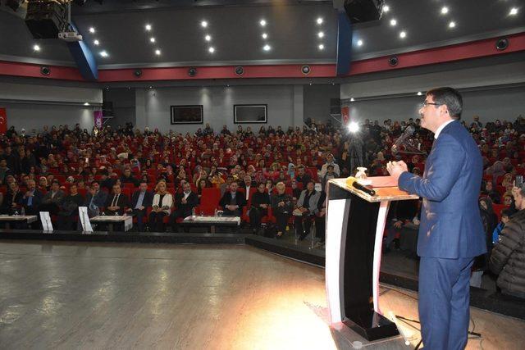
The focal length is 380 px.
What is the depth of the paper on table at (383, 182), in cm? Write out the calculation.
Edge pixels: (370, 183), (397, 181)
Real size across the line of sight ≈ 16.8 cm
Size in the image = √((397 - 370)² + (183 - 181)²) = 27 px
Depth = focal length × real size / size in the image = 380 × 16.8 / 27 = 236.4 cm
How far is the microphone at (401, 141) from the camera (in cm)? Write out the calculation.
Edge pixels: (413, 126), (392, 152)
Real size across the line of sight ≈ 19.6 cm
Size in the image = √((413 - 392)² + (152 - 126)²) = 33 px
Depth = focal length × real size / size in the image = 380 × 19.6 / 33 = 225.7 cm
